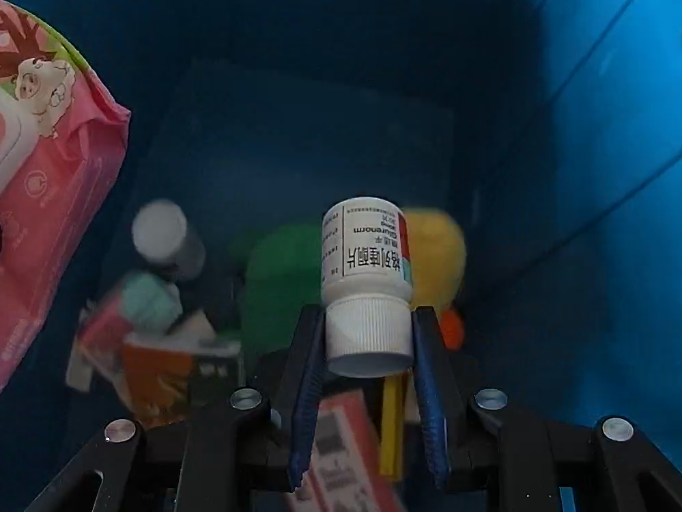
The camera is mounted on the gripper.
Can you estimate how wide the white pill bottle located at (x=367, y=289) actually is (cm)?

From the image, the width of the white pill bottle located at (x=367, y=289) is estimated at 2.7 centimetres.

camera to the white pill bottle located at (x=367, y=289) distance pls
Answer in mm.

Seen from the camera, the white pill bottle located at (x=367, y=289) lies at a depth of 115 millimetres.

